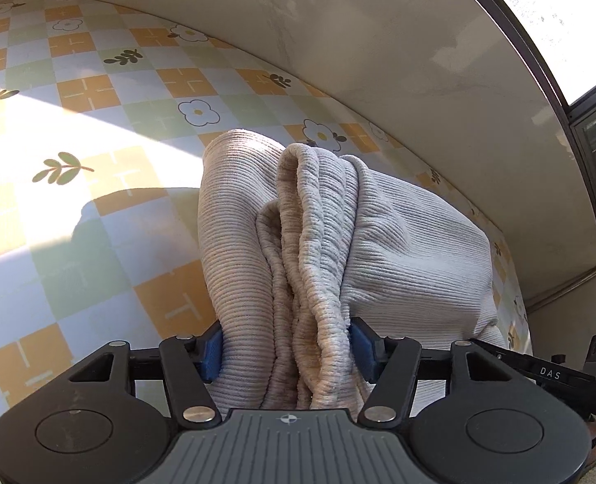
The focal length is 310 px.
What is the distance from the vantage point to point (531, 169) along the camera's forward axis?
49.5cm

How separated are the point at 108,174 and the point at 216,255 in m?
0.123

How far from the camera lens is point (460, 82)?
1.228ft

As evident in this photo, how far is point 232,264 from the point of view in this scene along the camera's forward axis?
0.126 m

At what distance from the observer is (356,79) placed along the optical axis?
393 mm

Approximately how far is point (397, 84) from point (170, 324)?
0.425 m

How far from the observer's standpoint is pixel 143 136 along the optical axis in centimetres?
21.0

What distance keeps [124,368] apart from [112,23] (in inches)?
15.83

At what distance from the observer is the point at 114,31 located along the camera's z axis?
0.250 meters

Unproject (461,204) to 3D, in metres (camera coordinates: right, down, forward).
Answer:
(0.300, -0.070, 0.508)

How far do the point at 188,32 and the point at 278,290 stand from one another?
0.380 meters

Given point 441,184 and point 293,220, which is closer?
point 293,220

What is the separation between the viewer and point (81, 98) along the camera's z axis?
0.628 feet

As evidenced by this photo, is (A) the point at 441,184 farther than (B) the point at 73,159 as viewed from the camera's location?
Yes

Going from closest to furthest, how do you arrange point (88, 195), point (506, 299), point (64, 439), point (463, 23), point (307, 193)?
1. point (64, 439)
2. point (307, 193)
3. point (88, 195)
4. point (463, 23)
5. point (506, 299)

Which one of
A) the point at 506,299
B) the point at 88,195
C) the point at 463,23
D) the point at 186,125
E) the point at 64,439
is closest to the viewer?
the point at 64,439

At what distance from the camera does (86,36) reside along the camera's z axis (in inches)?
8.87

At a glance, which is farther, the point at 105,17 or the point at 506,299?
the point at 506,299

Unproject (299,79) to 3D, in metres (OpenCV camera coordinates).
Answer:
(0.003, -0.230, 0.395)

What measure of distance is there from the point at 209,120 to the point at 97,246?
0.154 meters

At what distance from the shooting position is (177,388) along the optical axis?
2.68 inches

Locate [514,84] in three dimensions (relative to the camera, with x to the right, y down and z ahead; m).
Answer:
(0.348, -0.257, 0.355)

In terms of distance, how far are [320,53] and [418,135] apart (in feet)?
0.702
